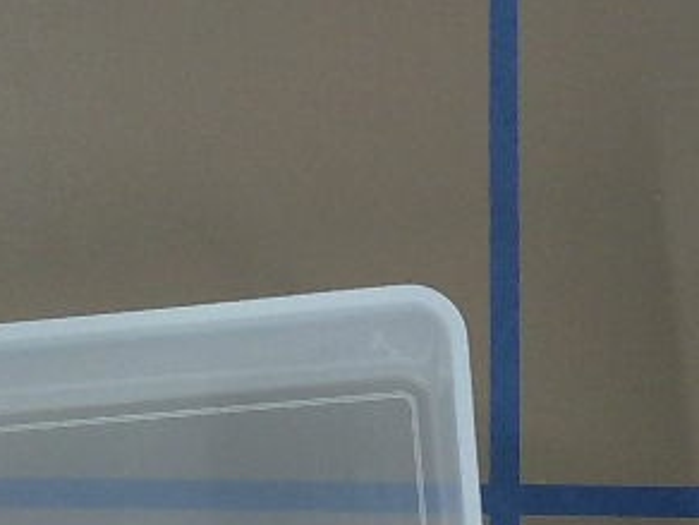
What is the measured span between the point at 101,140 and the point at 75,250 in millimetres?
40

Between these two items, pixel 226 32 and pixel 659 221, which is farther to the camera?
pixel 226 32

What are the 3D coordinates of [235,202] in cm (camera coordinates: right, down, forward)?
(-4.0, -2.1, 39.2)

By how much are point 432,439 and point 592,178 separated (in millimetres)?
105

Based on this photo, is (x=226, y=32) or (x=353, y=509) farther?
(x=226, y=32)

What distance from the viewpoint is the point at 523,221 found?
1.252 ft

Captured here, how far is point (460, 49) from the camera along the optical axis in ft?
1.301

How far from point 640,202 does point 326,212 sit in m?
0.107

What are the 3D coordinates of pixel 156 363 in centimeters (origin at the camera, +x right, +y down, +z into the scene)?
(-5.7, 3.0, 33.0)

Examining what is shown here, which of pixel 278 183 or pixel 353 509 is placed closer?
pixel 353 509

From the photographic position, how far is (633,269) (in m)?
0.375

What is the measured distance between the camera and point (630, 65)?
15.35 inches

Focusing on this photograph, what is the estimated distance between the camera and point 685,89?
386 mm

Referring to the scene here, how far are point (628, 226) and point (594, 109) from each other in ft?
0.141

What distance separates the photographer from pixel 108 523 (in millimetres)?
372

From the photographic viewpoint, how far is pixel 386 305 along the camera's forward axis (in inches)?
10.95

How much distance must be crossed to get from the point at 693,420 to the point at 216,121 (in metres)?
0.193

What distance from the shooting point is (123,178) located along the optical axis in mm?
397

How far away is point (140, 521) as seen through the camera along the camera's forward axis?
0.371 m

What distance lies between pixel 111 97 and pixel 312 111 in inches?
2.84

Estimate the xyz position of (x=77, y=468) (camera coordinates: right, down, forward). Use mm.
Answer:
(-92, 70, 377)
